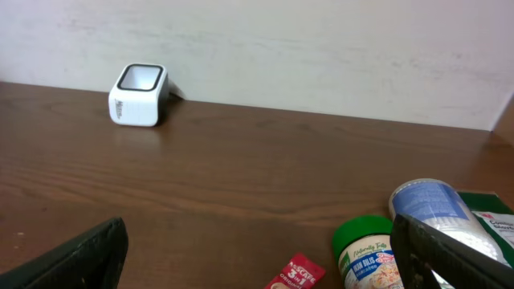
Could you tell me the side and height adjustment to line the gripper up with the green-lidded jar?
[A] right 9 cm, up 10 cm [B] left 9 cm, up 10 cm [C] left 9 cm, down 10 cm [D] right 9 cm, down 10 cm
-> [D]
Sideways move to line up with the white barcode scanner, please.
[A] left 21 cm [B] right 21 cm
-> [A]
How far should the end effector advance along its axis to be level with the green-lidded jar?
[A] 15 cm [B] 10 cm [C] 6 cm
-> [B]
